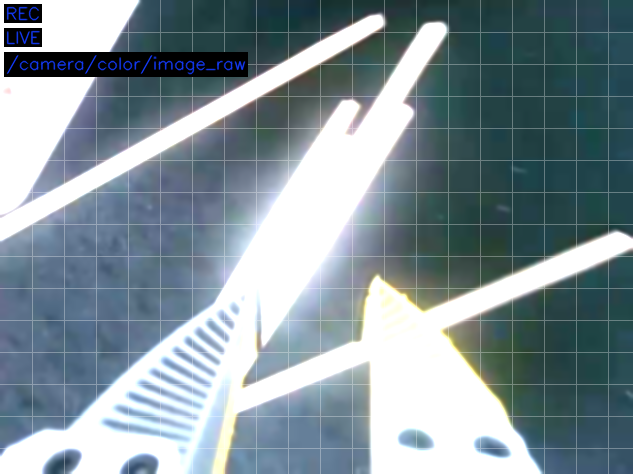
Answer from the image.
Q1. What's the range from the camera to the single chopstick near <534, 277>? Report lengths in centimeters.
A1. 17.3 centimeters

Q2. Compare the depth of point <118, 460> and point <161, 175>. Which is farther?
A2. Point <161, 175>

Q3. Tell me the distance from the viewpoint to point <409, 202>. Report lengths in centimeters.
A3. 17.2 centimeters

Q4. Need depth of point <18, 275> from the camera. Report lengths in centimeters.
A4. 18.6 centimeters

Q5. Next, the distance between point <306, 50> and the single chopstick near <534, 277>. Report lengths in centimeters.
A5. 12.1 centimeters

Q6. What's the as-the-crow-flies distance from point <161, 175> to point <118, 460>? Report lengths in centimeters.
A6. 12.5 centimeters

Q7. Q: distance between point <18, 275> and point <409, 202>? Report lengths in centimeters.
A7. 16.1 centimeters

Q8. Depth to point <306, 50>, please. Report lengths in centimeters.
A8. 16.5 centimeters

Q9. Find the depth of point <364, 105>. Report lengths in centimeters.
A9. 16.7 centimeters

